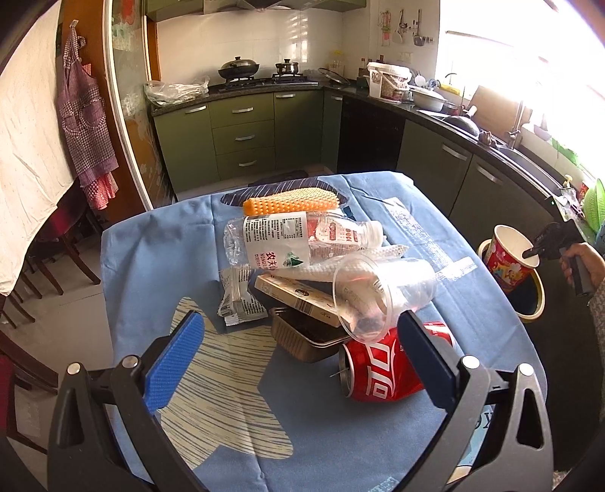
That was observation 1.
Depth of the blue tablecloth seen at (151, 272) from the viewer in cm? 30.7
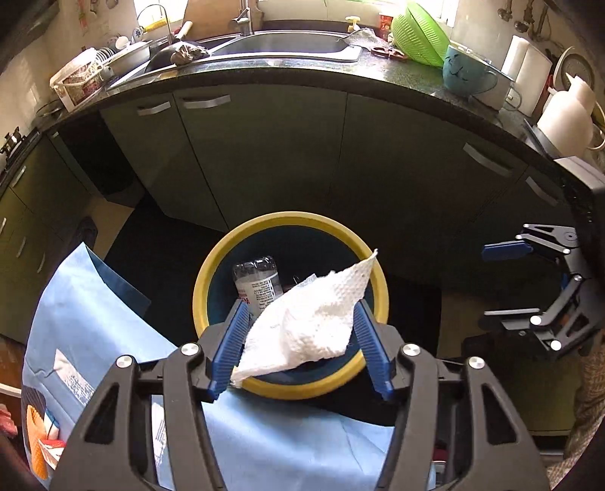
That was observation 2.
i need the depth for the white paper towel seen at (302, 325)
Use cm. 14.2
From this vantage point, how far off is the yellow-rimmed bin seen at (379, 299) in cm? 25.6
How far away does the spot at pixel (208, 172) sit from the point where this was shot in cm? 64.1
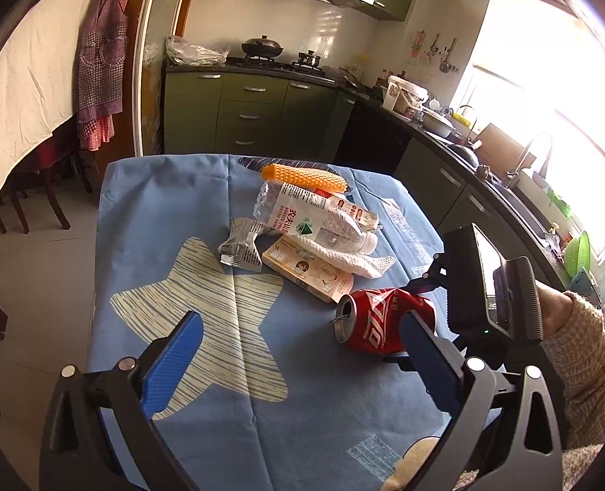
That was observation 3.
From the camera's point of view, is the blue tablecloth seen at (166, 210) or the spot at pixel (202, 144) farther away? spot at pixel (202, 144)
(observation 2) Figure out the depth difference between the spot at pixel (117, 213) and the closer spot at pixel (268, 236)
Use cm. 82.5
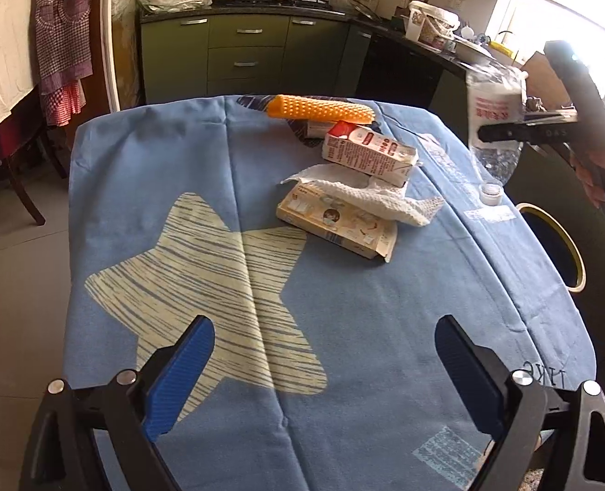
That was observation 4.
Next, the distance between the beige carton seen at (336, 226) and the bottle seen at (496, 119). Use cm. 20.0
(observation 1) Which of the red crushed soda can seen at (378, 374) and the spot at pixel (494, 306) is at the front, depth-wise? red crushed soda can seen at (378, 374)
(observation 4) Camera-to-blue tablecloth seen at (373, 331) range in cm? 21.7
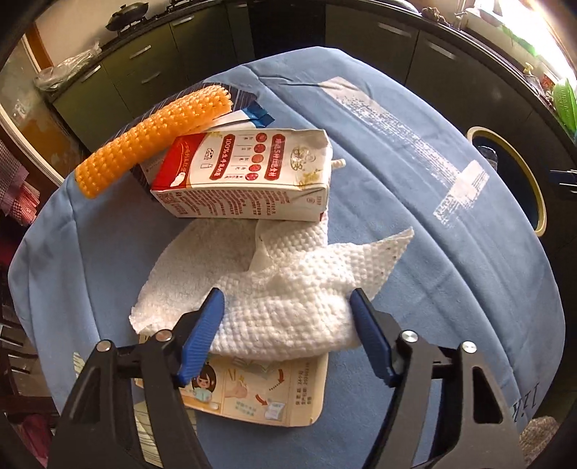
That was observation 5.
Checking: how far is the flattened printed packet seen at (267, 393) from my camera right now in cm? 9.6
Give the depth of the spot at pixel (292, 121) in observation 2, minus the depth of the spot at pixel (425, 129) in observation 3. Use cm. -68.7
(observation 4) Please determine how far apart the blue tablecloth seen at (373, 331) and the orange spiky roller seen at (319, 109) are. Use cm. 27.3
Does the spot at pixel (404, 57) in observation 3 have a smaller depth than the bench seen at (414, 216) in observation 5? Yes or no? No
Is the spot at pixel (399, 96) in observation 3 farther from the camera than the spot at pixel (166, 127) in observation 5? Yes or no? Yes
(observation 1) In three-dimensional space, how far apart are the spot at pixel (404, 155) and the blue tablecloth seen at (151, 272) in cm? 113.6
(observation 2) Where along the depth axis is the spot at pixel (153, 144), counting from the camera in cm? 57.4
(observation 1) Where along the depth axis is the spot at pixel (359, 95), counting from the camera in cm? 113.2
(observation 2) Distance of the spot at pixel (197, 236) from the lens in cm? 102.2
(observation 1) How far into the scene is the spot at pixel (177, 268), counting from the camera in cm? 31.5
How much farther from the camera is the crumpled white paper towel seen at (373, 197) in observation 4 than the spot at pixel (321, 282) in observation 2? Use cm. 10.0
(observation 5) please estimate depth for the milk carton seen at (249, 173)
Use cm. 12.3
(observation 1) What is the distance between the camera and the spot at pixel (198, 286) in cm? 29.6
